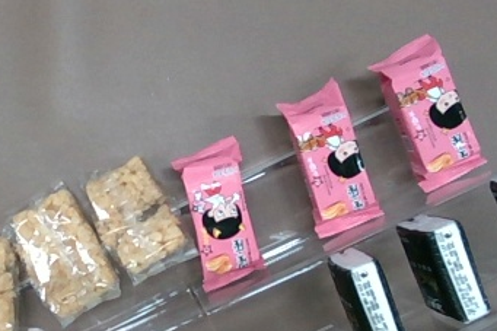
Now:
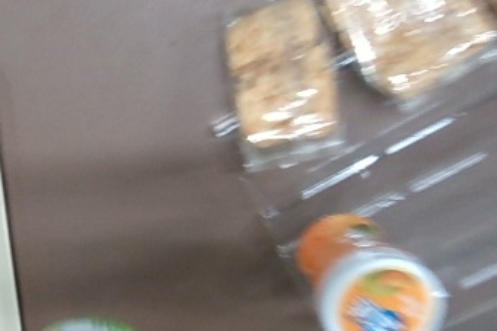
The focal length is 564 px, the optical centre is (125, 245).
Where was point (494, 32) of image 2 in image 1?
[112, 280]
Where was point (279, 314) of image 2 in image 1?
out of view
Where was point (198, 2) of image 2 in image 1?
out of view
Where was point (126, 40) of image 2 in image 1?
out of view
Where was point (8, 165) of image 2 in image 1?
out of view
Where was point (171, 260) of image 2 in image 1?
out of view
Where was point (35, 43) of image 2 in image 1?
out of view
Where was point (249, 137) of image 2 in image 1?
out of view
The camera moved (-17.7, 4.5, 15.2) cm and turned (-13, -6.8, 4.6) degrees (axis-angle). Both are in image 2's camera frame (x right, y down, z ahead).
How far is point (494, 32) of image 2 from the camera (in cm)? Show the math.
In image 1: (112, 280)
Lens distortion: too large to triangulate
Depth by eye ~ 33.5 cm
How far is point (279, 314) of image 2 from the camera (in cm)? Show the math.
In image 1: out of view, so can't triangulate
Depth by eye ~ 46.4 cm
